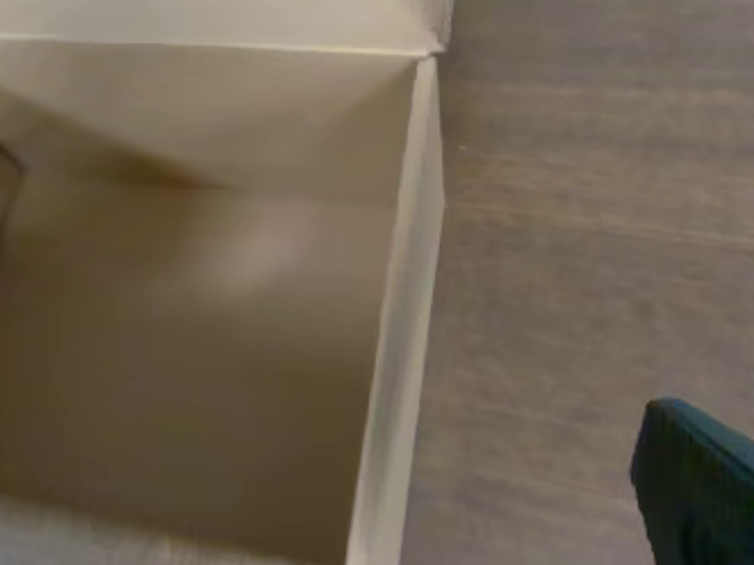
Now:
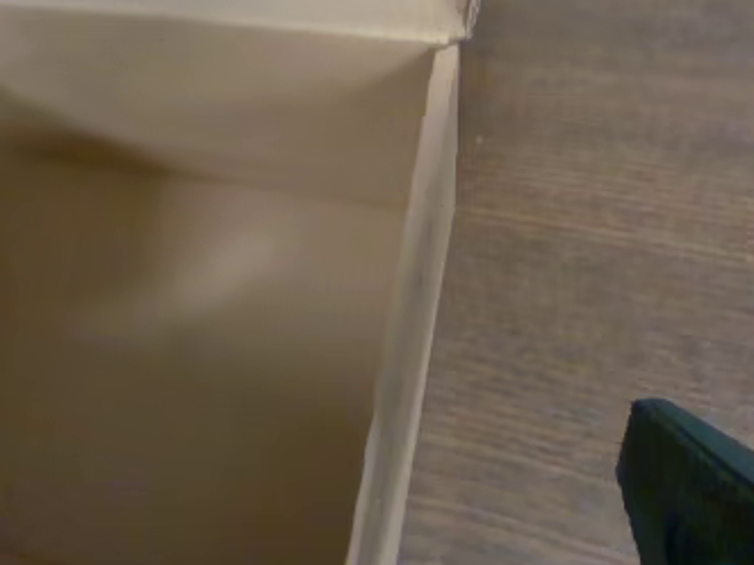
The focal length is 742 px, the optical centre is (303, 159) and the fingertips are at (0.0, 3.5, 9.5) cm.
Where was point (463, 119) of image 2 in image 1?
[446, 128]
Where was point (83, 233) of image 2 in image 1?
[125, 239]
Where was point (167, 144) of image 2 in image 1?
[197, 159]
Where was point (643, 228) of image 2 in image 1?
[603, 214]
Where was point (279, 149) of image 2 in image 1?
[292, 157]
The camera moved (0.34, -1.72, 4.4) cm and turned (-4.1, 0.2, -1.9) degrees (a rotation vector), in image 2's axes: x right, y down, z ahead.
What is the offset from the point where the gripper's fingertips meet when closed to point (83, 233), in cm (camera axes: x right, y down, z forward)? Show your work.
In image 1: (125, 239)
Lens distortion: small
Without the rotation = (125, 239) rotated by (4.1, -0.2, 1.9) degrees = (121, 180)
Shift in y = 180 - 233 = -53 px
Pixels from centre = 180 - 159 = 21 px
Depth = (focal length * move down - pixels from centre * move ahead) / shift = (742 * (-1.72) - 21 * 4.4) / (-53) = (-1276.24 - 92.4) / (-53) = -1368.64 / (-53) = 25.8 cm
Right of the camera = (x - centre x) * depth / focal length = (83 - 303) * 25.8 / 742 = -7.6 cm
Down from the camera = (y - centre y) * depth / focal length = (233 - 159) * 25.8 / 742 = 2.6 cm
From the fingertips = (right, down, depth) - fingertips = (-7.6, 2.6, 25.8) - (0.0, 3.5, 9.5) = (-7.6, -0.9, 16.3) cm
Would closing now pinch that exact spot? no
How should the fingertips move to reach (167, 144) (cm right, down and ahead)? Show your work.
In image 1: (197, 159)
Lens distortion: small
Without the rotation = (197, 159) rotated by (4.1, -0.2, 1.9) degrees = (195, 102)
Shift in y = 102 - 144 = -42 px
Pixels from centre = 102 - 159 = -57 px
Depth = (focal length * move down - pixels from centre * move ahead) / shift = (742 * (-1.72) - (-57) * 4.4) / (-42) = (-1276.24 - (-250.8)) / (-42) = -1025.44 / (-42) = 24.4 cm
Right of the camera = (x - centre x) * depth / focal length = (167 - 303) * 24.4 / 742 = -4.5 cm
Down from the camera = (y - centre y) * depth / focal length = (144 - 159) * 24.4 / 742 = -0.5 cm
From the fingertips = (right, down, depth) - fingertips = (-4.5, -0.5, 24.4) - (0.0, 3.5, 9.5) = (-4.5, -4.0, 14.9) cm
Would closing now pinch that exact spot? no
